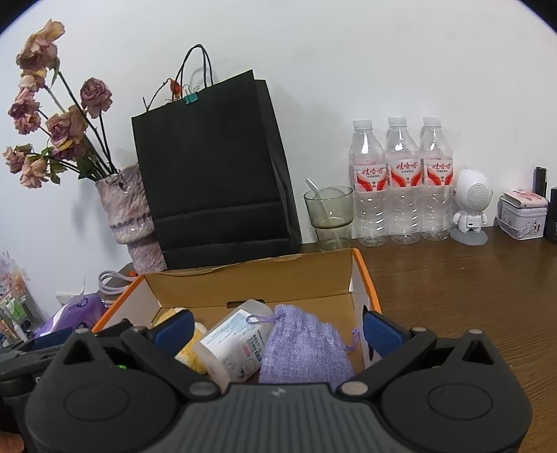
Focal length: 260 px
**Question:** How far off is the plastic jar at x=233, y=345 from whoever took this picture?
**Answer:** Roughly 22 centimetres

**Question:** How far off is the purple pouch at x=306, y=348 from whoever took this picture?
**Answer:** Roughly 22 centimetres

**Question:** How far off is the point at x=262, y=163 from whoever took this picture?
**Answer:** Roughly 35 centimetres

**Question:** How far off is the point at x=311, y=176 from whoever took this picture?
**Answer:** Roughly 46 centimetres

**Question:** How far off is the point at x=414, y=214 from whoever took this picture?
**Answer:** Roughly 41 centimetres

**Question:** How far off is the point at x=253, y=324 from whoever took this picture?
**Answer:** Roughly 24 centimetres

